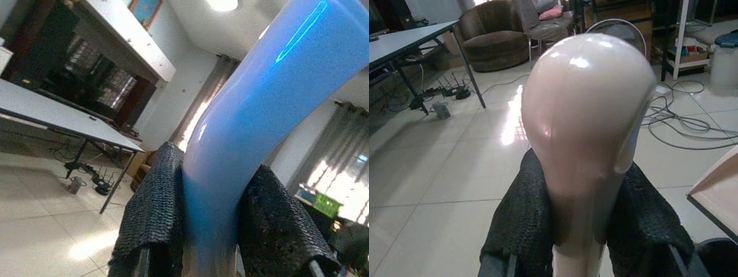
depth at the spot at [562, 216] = 7 cm
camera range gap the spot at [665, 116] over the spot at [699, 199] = 79 cm
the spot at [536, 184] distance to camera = 7 cm
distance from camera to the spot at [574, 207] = 6 cm
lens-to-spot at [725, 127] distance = 116 cm
